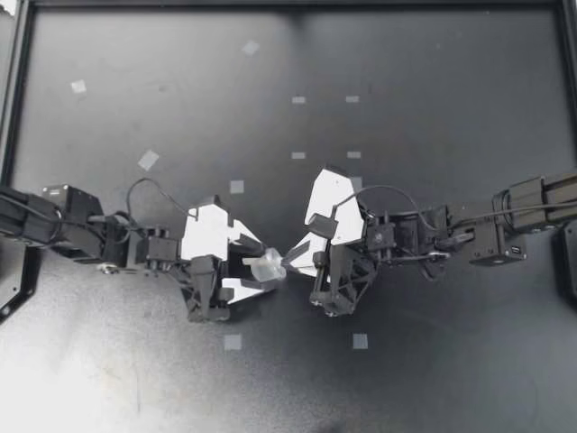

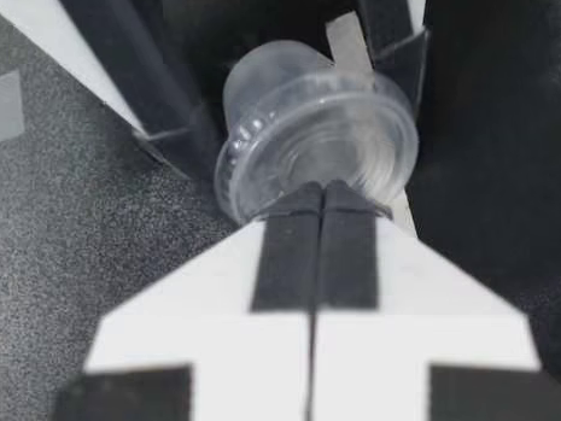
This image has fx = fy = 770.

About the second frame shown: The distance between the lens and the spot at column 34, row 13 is 0.134 metres.
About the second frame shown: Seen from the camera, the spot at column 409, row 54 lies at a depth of 0.164 metres.
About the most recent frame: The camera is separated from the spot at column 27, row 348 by 0.211 metres.
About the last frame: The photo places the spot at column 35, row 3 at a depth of 0.132 metres.
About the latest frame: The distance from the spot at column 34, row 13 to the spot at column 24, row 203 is 0.100 metres.
